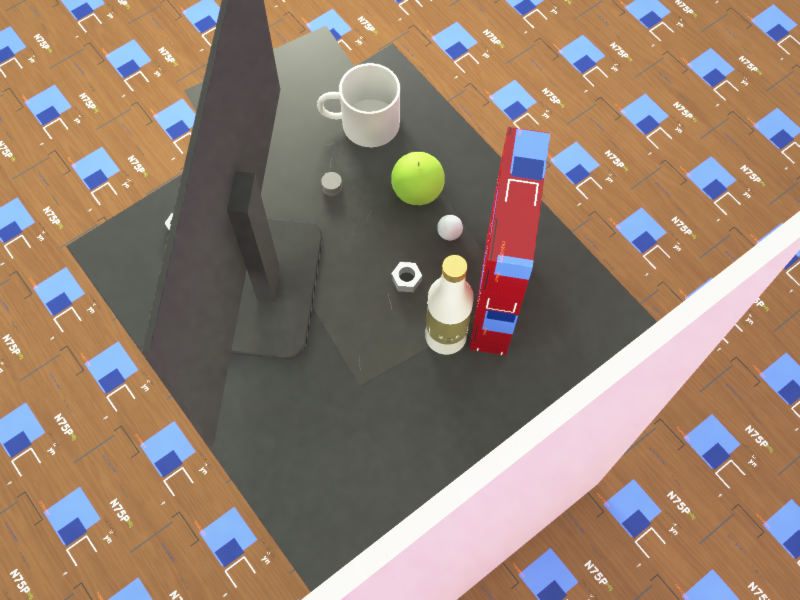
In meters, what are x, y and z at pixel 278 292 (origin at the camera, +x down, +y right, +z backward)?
(-0.011, -0.178, -1.396)

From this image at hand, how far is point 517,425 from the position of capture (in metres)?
1.327

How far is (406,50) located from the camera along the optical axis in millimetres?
2559

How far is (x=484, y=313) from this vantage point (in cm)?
124.3

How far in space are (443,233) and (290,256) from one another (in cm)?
23.0

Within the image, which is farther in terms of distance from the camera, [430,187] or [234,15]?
[430,187]

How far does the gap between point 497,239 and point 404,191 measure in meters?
0.335

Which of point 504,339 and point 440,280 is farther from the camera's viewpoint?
point 504,339

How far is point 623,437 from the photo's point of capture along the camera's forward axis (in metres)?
1.505

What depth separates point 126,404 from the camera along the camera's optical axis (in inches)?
85.06

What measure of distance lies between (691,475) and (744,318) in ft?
1.351

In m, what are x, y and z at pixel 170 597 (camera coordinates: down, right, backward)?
(0.622, -0.480, -1.992)

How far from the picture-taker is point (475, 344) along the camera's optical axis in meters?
1.348

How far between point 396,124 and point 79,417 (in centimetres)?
111.2

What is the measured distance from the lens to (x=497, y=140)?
244.5 centimetres

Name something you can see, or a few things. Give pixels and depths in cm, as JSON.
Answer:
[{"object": "box", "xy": [510, 239], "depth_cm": 111.2}, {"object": "bottle", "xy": [449, 308], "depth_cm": 122.9}]

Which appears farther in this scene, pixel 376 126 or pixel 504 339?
pixel 376 126

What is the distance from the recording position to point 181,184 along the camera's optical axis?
964 millimetres
